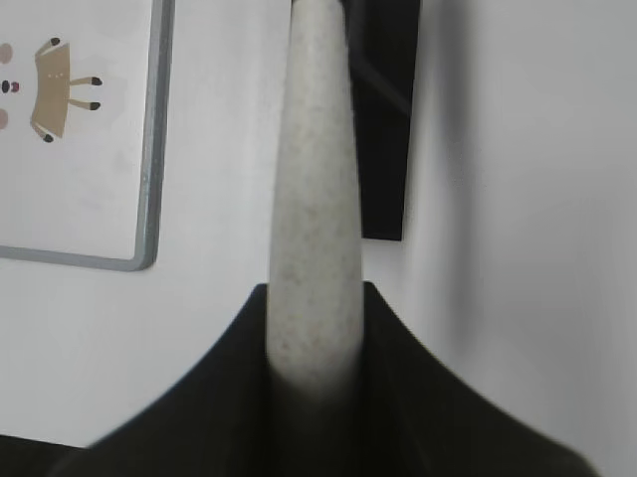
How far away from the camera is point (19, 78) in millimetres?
327

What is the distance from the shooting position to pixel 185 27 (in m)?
0.317

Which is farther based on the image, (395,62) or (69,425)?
(69,425)

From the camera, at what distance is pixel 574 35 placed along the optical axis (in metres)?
0.289

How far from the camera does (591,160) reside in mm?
291

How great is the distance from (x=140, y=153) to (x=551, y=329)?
11.04 inches

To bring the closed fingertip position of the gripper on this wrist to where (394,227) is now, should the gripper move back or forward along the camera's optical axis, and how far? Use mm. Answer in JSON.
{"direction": "forward", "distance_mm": 183}

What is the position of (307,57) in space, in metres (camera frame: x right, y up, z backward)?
(-0.002, 0.029, -0.088)

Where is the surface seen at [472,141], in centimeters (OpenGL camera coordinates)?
(9.3, 4.8, -29.9)

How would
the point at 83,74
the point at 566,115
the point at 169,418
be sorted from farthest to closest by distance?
the point at 83,74 → the point at 566,115 → the point at 169,418

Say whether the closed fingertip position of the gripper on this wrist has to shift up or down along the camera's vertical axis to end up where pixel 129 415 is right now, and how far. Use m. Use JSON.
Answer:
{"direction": "down", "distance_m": 0.108}

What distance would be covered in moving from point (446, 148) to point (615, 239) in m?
0.112

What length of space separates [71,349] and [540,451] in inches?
13.67

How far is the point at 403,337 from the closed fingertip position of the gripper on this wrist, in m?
0.035

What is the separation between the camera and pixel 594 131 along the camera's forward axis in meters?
0.290

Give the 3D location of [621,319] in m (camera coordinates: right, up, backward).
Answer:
(0.179, -0.060, -0.293)

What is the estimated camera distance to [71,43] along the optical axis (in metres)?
0.321

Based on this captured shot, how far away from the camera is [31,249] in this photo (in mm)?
333

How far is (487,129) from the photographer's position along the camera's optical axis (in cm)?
29.7

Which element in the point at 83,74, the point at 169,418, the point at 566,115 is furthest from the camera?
the point at 83,74

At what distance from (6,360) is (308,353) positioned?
1.138 ft

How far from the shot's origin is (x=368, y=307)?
10.2 cm

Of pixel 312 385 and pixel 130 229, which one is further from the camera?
pixel 130 229

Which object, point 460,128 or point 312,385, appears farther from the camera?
point 460,128

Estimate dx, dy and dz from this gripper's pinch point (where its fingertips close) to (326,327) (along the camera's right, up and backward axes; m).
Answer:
(0.002, 0.007, 0.037)

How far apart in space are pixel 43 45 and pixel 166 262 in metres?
0.164
